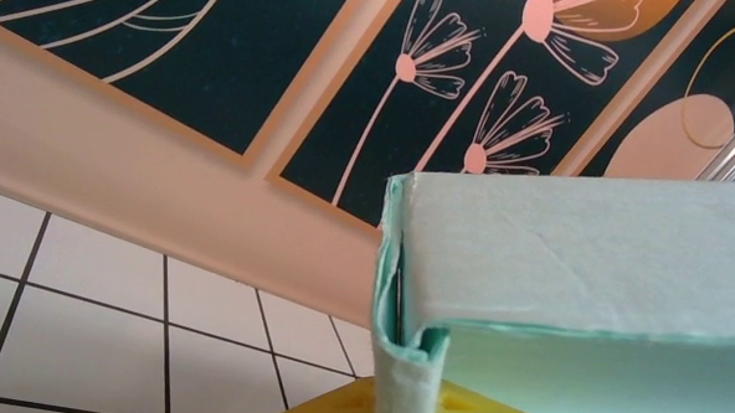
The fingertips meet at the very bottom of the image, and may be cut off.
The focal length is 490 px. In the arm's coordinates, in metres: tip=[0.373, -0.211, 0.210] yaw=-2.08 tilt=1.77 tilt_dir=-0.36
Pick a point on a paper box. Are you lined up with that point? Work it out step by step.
Paper box: pixel (590, 273)
Going straight down, the gripper lands at: (396, 404)
Gap right in the image ≈ -0.006 m, after correcting for the viewing angle (in raw pixels, the point is right of the landing spot)
Gap up in the image ≈ -0.034 m, after correcting for the viewing angle (in raw pixels, the point is above the landing spot)
Image right, in the arm's axes = (cos(yaw), sin(yaw)) = (cos(-2.08), sin(-2.08)) = (-0.487, -0.873)
Image up, in the arm's axes = (-sin(yaw), cos(yaw)) = (0.873, -0.487)
Move = gap right × image right + gap up × image up = -0.006 × (-0.487, -0.873) + (-0.034) × (0.873, -0.487) = (-0.027, 0.022) m
Goal = tip + move = (0.373, -0.211) + (-0.027, 0.022) = (0.346, -0.189) m
Length of the move = √((-0.027)² + 0.022²) = 0.035 m
Lined up (within 0.02 m)? 0.035 ≥ 0.02, so no
